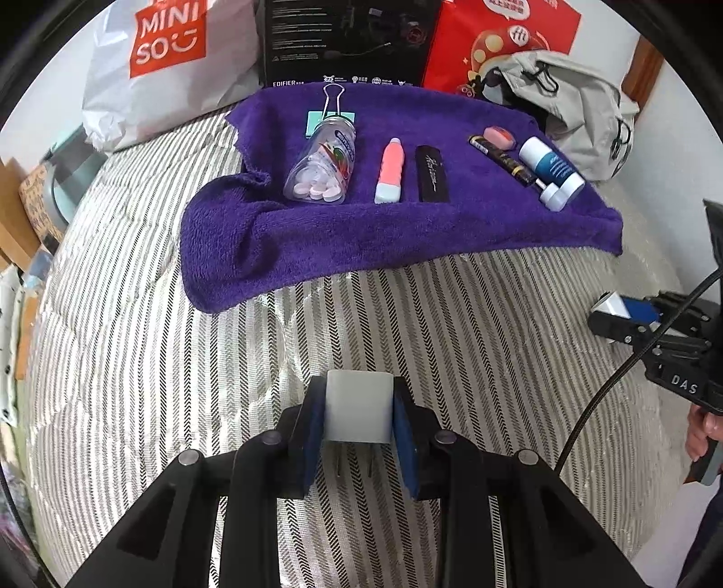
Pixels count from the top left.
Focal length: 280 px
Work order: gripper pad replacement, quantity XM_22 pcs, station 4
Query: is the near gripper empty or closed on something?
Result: It's closed on a white block-shaped object.
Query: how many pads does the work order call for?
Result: It calls for XM_22 pcs.
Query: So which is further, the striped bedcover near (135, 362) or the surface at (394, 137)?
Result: surface at (394, 137)
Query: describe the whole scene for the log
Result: A bed with a striped cover has a purple towel spread across it with several small bottles and sticks on top. Bags and a black box stand behind the towel. A gripper in the foreground holds a white block, and a second black gripper comes in from the right with a hand near it.
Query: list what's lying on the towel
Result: A clear bottle with pink pieces inside, a pink and white stick, a black stick, a dark tube with gold trim, a blue and white bottle and a small pink item, plus a binder clip and something white near the bottle.
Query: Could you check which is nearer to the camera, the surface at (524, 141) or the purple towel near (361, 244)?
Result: purple towel near (361, 244)
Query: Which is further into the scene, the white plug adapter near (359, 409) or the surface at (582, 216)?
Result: surface at (582, 216)
